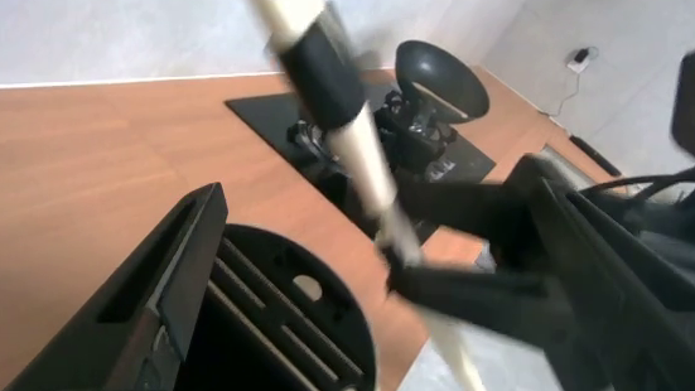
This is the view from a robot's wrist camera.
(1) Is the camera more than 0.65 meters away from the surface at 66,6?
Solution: no
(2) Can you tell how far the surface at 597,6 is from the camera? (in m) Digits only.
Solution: 1.759
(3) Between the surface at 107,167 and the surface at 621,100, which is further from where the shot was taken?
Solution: surface at 621,100
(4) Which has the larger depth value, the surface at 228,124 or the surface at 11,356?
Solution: surface at 228,124
